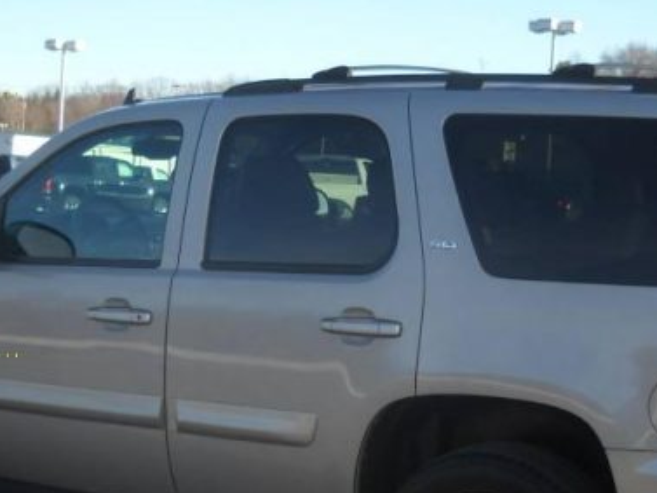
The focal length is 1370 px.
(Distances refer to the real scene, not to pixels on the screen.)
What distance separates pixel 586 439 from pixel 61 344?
6.70 feet

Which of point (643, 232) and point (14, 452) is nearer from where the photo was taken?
point (643, 232)

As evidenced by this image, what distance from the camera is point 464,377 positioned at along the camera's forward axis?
171 inches

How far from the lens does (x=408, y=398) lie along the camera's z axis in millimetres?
4467

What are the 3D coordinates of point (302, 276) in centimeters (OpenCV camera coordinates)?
(-9, 10, 475)

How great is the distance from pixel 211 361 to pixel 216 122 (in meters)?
0.92

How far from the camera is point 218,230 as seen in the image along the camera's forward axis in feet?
16.4

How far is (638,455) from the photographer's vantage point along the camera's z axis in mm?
4092

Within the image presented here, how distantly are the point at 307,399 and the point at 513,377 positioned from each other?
76 centimetres

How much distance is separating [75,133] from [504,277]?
1.97m

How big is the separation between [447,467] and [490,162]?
1.02 meters

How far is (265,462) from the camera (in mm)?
4758

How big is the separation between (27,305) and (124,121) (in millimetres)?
810

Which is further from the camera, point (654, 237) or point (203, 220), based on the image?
point (203, 220)

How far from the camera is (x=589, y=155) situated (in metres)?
4.38

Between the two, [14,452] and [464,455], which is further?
[14,452]

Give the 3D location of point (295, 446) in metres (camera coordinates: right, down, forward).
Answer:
(-0.11, 0.69, 4.68)

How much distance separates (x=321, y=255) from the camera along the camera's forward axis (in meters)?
4.76

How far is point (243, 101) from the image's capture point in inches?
202

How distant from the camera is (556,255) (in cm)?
433

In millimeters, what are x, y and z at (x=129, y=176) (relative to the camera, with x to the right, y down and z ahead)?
(-772, -271, 5343)
